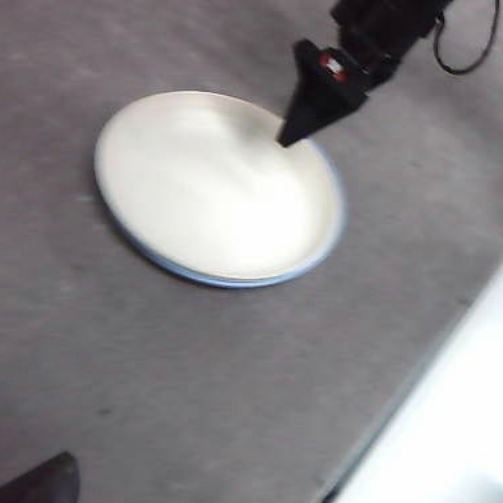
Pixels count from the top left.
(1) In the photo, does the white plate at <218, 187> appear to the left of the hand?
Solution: Yes
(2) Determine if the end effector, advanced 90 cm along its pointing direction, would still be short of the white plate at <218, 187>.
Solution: No
